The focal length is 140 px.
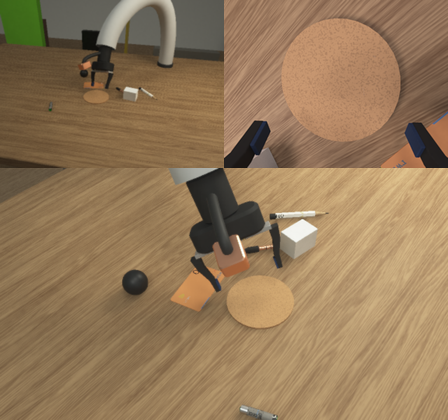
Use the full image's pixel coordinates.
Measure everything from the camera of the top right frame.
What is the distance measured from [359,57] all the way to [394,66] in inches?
0.99

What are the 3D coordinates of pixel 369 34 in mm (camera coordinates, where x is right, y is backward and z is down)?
(24, -102, -35)

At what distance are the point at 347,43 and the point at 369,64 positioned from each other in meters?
0.02

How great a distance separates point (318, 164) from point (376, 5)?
0.482 ft

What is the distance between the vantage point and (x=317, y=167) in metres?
0.14

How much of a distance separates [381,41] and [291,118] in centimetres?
10.7

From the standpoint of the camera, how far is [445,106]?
0.10 meters

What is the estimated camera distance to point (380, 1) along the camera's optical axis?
0.10 m

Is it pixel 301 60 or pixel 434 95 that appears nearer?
pixel 434 95

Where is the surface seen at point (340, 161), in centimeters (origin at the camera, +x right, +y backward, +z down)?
(0.4, -13.1, 7.0)

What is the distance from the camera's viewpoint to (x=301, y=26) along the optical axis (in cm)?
12.1

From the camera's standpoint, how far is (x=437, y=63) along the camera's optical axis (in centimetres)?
9.6

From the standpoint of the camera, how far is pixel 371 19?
0.341 ft

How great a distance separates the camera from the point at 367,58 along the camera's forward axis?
0.345 ft

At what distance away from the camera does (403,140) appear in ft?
0.36

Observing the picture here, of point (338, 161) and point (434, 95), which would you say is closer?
point (434, 95)
